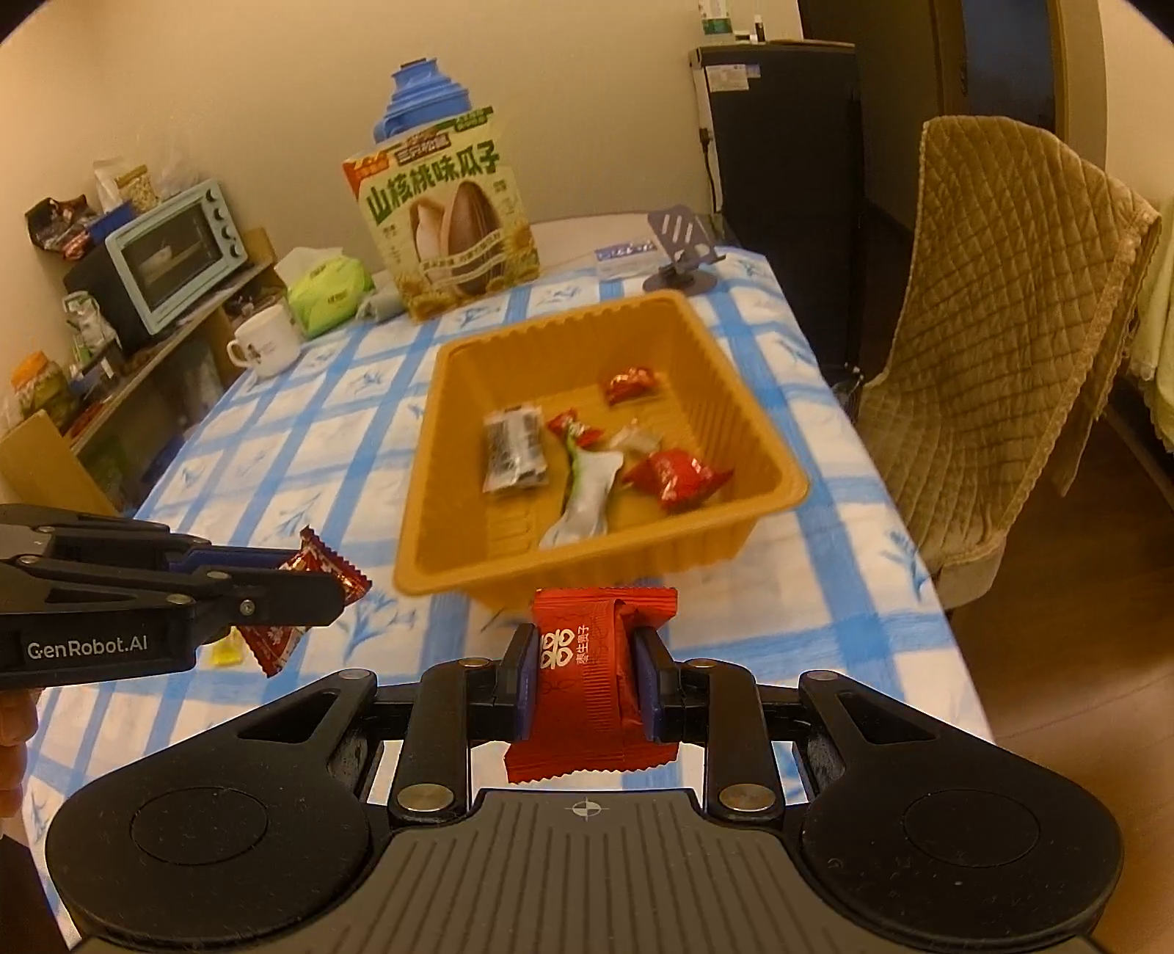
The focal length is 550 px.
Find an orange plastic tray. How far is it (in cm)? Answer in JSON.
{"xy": [462, 538], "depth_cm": 34.2}
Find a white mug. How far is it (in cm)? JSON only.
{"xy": [266, 343], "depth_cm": 66.7}
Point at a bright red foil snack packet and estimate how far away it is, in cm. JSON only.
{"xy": [585, 726], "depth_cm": 12.5}
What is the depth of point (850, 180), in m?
0.83
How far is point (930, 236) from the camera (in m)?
0.67
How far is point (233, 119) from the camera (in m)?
0.99
